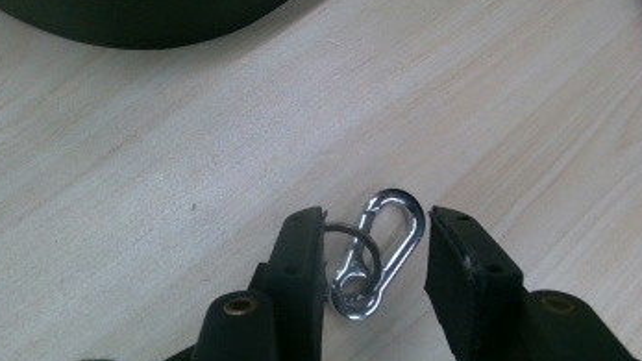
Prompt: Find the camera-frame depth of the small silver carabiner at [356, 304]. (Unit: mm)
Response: 138

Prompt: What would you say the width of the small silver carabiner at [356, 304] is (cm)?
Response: 2.0

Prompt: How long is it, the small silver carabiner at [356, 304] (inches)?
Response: 1.9

